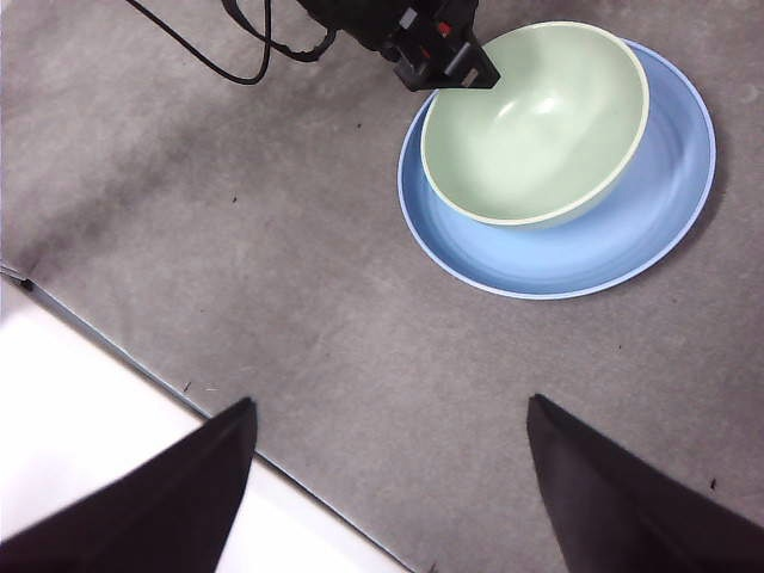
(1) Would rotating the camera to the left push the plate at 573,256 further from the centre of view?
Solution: Yes.
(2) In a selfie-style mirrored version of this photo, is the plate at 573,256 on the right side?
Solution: No.
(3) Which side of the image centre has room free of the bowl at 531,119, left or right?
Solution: Left.
